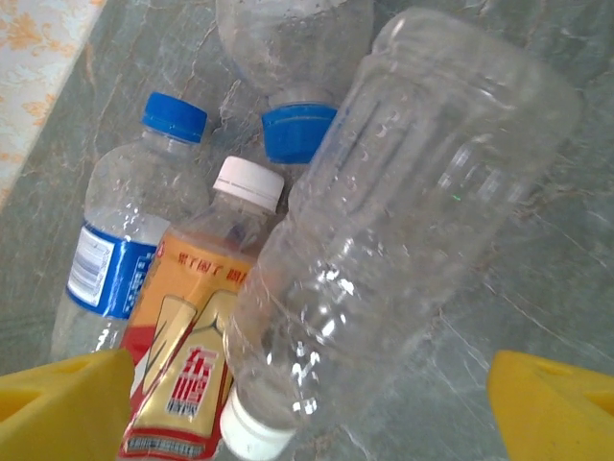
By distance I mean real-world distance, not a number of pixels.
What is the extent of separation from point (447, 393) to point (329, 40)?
0.14m

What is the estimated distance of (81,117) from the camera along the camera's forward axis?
0.30 metres

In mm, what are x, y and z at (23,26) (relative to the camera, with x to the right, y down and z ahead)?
(-231, -162, 300)

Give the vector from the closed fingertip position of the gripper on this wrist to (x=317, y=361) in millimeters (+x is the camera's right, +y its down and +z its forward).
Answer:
(2, 7, 24)

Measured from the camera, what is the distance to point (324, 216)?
4.23 inches

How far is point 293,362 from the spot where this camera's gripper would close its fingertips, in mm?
28

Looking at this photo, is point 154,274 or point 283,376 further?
point 154,274

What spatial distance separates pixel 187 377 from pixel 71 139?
25.3 cm

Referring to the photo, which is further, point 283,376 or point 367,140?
point 283,376

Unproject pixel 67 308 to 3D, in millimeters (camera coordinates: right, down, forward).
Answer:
(-126, 42, 192)

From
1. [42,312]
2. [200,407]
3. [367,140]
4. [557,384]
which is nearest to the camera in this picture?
[557,384]

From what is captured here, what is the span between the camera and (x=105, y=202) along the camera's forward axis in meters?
0.18

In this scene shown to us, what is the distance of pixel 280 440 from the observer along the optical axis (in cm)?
14.1

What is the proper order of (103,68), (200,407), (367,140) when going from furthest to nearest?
(103,68)
(200,407)
(367,140)

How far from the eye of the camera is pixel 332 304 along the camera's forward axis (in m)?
0.11

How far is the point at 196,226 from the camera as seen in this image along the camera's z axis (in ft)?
0.51

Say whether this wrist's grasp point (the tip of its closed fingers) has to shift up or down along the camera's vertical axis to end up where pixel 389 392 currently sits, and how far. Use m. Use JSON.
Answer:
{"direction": "down", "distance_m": 0.034}

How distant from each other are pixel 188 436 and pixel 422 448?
95 millimetres

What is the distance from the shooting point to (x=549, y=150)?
90 mm

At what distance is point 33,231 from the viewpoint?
349mm

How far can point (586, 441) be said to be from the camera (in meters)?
0.06

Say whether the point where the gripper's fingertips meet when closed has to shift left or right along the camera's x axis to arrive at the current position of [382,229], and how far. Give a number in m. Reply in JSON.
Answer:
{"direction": "right", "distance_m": 0.019}

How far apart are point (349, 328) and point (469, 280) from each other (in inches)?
2.20

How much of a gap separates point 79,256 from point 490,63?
19.3cm

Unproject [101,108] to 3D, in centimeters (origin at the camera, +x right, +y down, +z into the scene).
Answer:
(-15.8, -9.0, 28.0)

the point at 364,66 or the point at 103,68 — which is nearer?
the point at 364,66
